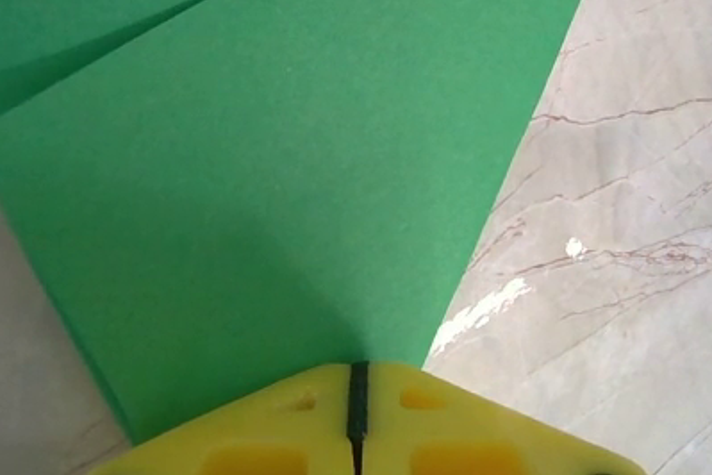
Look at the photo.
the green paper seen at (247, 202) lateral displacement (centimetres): 1.2 to the left
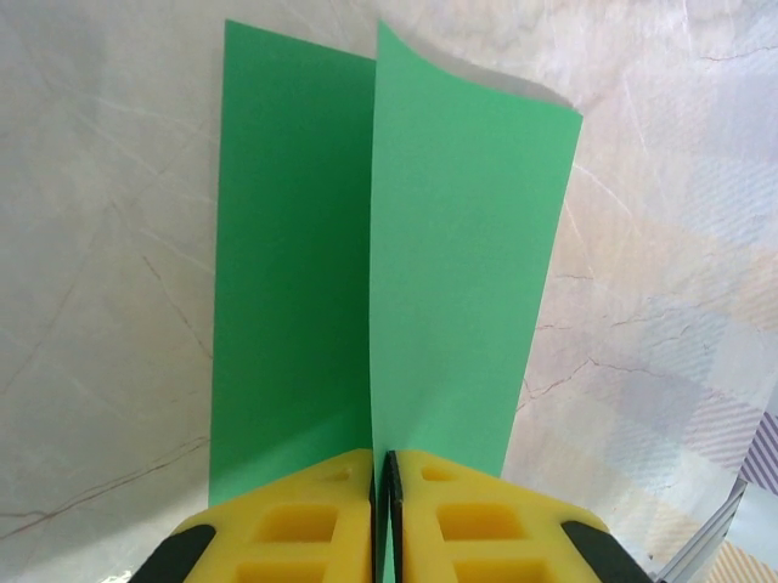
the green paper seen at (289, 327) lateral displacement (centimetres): 1.8 to the left
